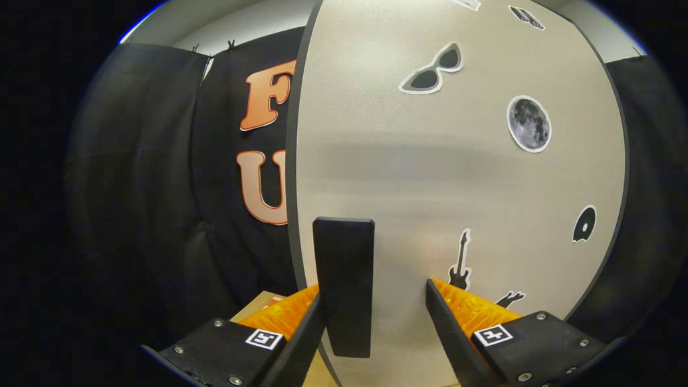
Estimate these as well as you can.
camera range to the spot at (249, 270) (centimetres): 82
farther from lens, the spot at (292, 187) or the spot at (244, 301): spot at (244, 301)
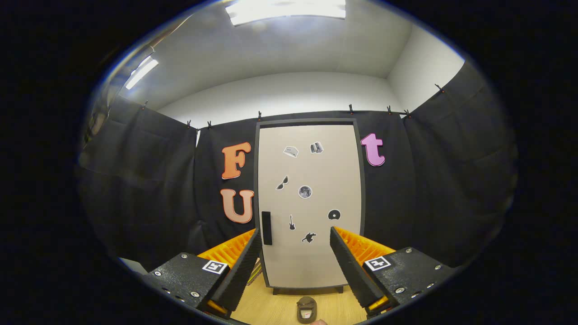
camera range to the spot at (214, 223) (centimetres): 99
farther from lens, the spot at (227, 106) or the spot at (349, 143): spot at (227, 106)
